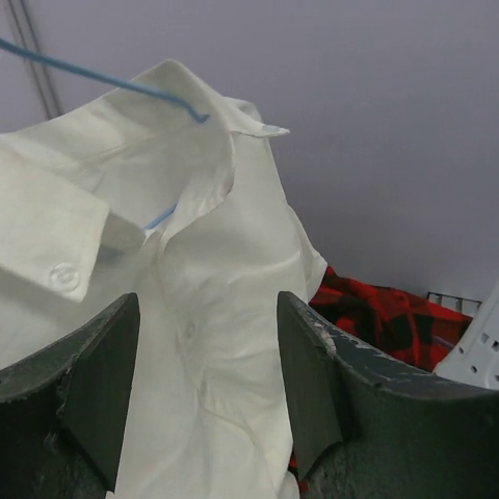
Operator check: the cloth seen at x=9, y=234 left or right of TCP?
left
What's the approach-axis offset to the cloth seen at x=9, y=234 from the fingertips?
0.9 in
